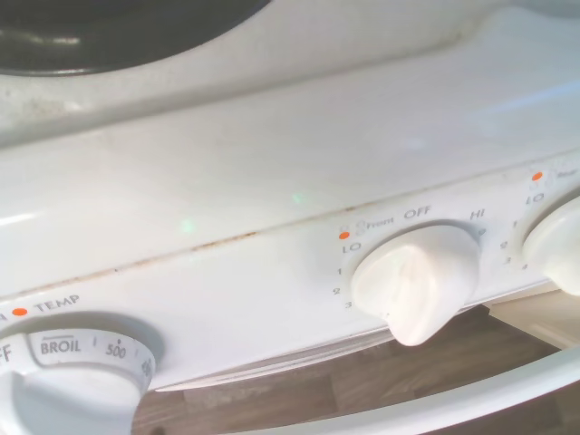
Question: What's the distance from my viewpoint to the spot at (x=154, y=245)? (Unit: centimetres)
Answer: The camera sees the spot at (x=154, y=245) at a depth of 16.3 centimeters.

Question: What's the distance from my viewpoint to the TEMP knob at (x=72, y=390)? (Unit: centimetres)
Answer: The camera sees the TEMP knob at (x=72, y=390) at a depth of 17.2 centimeters.

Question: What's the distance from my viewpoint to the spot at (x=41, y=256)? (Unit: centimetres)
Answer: The camera sees the spot at (x=41, y=256) at a depth of 15.5 centimeters.

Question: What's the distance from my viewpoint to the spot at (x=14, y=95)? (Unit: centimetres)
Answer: The camera sees the spot at (x=14, y=95) at a depth of 16.3 centimeters.

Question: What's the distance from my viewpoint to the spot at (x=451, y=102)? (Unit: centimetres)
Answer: The camera sees the spot at (x=451, y=102) at a depth of 16.1 centimeters.

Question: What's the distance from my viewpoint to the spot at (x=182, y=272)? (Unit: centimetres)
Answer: The camera sees the spot at (x=182, y=272) at a depth of 17.6 centimeters.

